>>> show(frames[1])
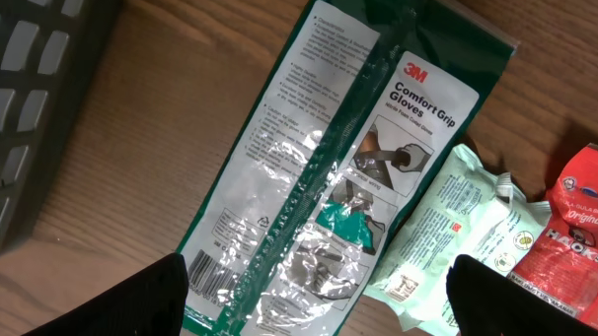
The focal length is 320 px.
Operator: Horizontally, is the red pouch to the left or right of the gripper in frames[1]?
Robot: right
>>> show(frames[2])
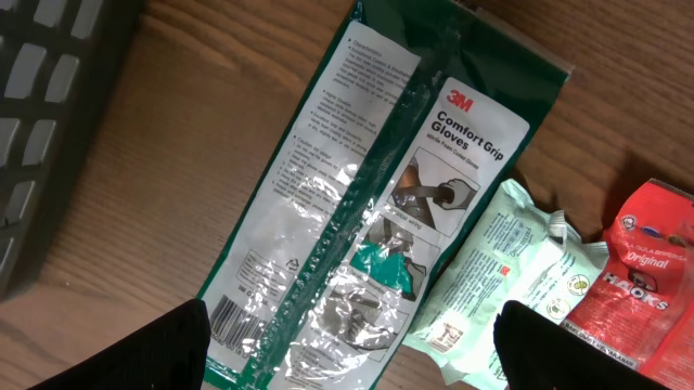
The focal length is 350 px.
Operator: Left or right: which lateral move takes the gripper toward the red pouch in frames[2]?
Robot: right
